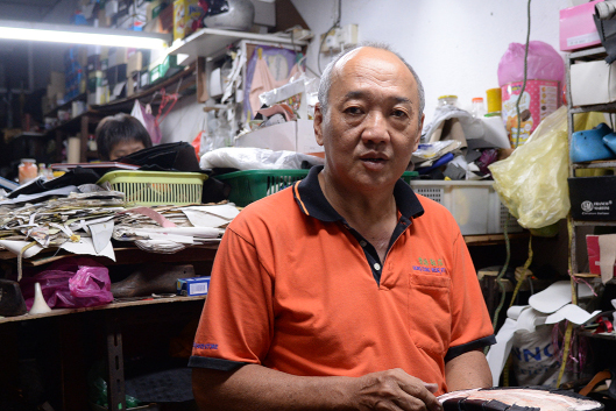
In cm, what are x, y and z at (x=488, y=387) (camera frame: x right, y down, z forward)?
(48, 48, 178)

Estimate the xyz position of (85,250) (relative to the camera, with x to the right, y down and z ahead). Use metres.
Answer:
(-0.75, 0.16, 2.42)

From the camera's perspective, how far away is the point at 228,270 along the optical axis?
168cm

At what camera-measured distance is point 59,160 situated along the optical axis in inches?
399

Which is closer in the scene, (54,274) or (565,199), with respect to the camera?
(54,274)

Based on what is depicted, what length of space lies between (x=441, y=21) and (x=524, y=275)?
70.0 inches

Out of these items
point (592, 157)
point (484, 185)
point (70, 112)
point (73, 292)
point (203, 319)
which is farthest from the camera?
point (70, 112)

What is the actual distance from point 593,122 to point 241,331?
2198mm

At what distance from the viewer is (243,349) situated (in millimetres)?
1626

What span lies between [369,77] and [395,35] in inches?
119

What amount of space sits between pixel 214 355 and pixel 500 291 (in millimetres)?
2023

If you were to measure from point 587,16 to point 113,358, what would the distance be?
7.31 ft

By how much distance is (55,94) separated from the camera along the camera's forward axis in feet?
34.2

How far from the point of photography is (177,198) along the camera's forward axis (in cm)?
318

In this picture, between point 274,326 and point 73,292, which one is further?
point 73,292

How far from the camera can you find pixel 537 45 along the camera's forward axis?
349 cm

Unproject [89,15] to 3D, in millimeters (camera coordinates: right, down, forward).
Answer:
(-2673, -2317, 9060)

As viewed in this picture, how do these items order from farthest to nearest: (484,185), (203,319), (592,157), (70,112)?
(70,112) → (484,185) → (592,157) → (203,319)

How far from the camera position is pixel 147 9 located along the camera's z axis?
264 inches

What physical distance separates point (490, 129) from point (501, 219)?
456 millimetres

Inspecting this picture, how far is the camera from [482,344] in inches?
73.8

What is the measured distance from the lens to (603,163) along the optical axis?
276 centimetres

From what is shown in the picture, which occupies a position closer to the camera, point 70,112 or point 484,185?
point 484,185
